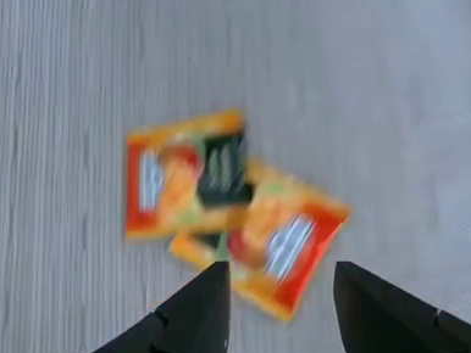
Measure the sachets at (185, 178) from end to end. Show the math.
Actual size ≈ 6.5 cm
Edges: (181, 121), (190, 229)
Size in pixels = √((190 − 181)² + (229 − 121)²) = 108 px
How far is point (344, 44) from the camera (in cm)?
21.7
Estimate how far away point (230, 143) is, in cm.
22.1
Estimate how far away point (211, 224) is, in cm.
21.5
